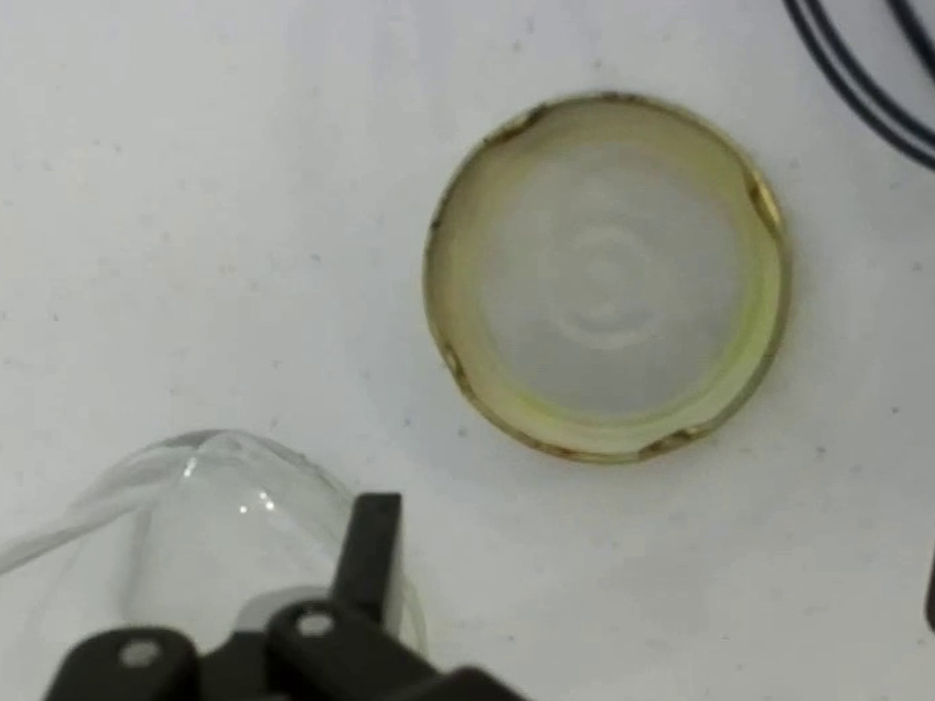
Side to side, the width of the lid is about 6.8 cm.
Seen from the camera, the lid lies at a depth of 18.5 cm.
